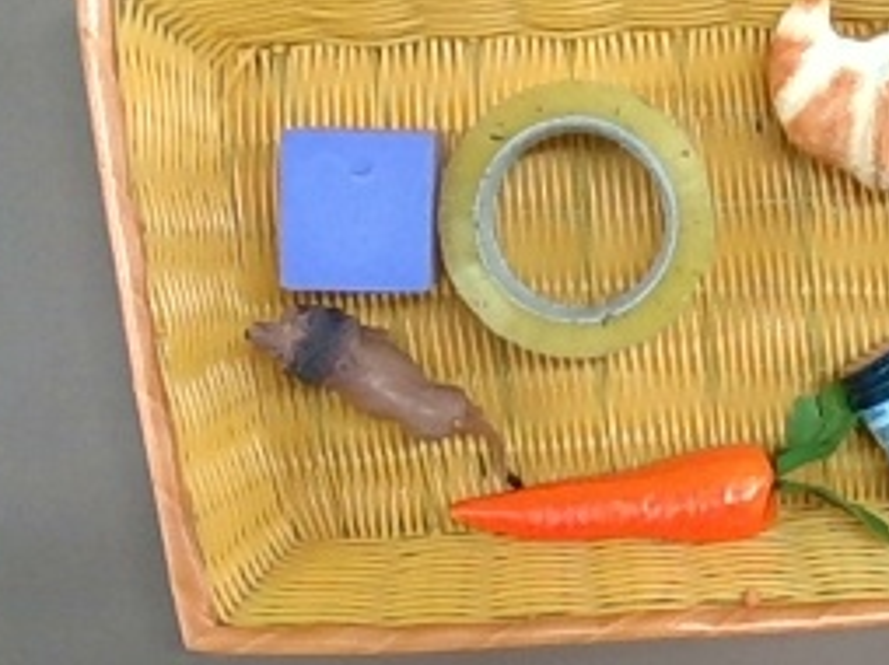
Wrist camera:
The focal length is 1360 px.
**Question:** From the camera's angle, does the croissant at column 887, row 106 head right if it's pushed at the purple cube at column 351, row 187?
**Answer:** no

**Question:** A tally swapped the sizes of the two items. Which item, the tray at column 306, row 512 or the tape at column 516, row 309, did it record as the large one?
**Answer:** the tape

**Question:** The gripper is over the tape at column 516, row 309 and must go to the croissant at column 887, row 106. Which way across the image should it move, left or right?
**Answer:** right

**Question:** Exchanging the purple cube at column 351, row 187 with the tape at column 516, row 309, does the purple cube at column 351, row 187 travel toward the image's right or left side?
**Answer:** right

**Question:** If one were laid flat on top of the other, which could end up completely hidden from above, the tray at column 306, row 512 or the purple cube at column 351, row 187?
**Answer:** the purple cube

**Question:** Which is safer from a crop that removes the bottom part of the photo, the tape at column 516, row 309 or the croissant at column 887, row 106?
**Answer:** the croissant

